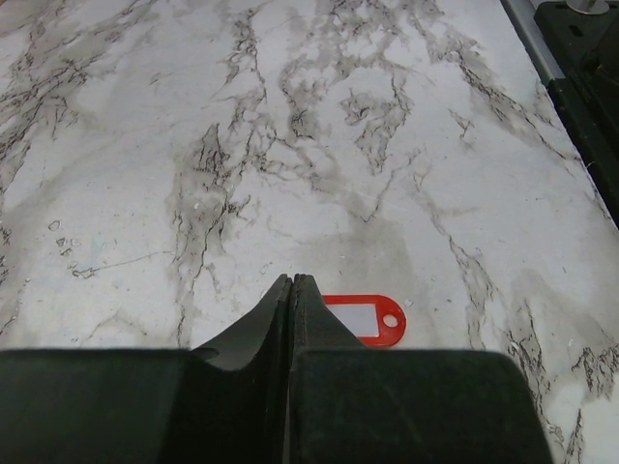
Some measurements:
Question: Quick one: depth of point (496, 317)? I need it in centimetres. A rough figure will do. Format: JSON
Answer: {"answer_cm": 15}

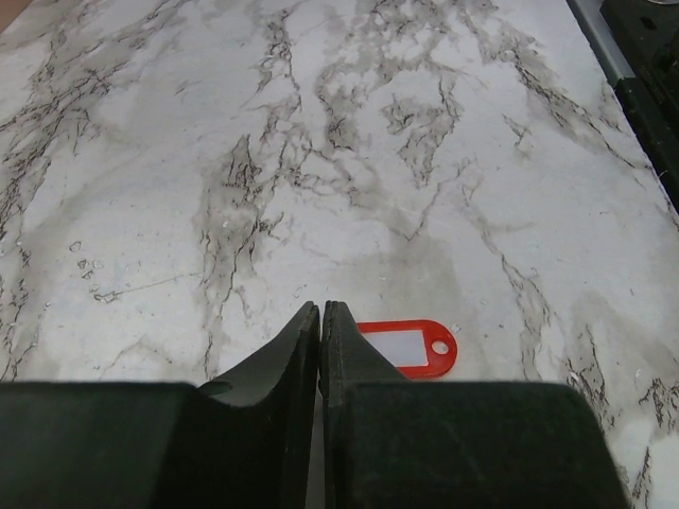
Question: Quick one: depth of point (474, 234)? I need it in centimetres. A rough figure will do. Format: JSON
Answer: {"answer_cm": 18}

